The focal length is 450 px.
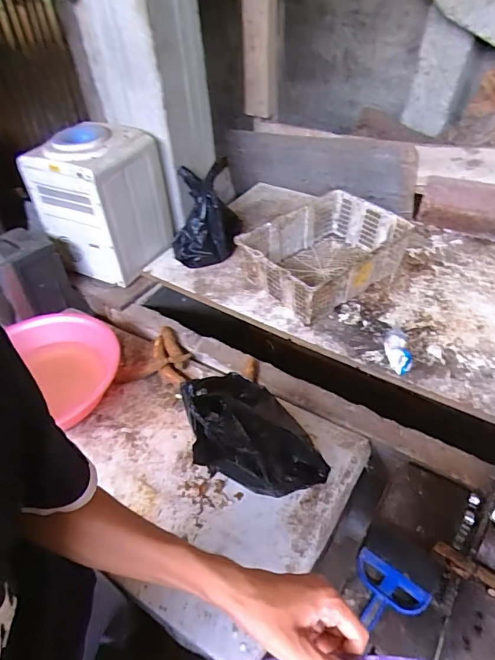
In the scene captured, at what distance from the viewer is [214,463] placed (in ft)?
2.74

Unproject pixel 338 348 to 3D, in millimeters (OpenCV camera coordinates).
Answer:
(249, 49, 1221)

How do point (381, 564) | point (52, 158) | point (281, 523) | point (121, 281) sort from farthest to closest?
point (121, 281)
point (52, 158)
point (281, 523)
point (381, 564)

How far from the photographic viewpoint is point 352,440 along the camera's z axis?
3.399 ft

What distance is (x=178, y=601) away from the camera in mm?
815

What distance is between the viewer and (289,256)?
148.6 cm

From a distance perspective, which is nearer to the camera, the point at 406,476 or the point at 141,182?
the point at 406,476

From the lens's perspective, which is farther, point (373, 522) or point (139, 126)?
point (139, 126)

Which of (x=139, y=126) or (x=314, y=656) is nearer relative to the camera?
(x=314, y=656)

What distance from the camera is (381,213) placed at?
1427mm

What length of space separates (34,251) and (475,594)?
4.556 feet

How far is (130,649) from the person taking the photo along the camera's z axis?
105.3cm

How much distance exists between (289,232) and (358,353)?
0.47 m

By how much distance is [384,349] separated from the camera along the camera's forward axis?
1191mm

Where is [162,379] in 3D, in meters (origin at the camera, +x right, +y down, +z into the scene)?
(-0.229, 0.132, 1.200)

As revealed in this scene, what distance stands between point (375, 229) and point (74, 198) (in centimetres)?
95.1

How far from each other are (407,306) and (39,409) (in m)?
1.19

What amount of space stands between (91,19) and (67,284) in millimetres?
730

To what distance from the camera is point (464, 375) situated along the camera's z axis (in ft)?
3.72

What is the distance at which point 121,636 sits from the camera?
953mm

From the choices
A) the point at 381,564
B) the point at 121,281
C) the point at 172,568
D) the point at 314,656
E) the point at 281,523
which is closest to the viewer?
the point at 314,656

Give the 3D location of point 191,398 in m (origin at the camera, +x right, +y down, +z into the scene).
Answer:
(-0.099, 0.121, 0.786)

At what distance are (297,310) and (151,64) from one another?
0.77m
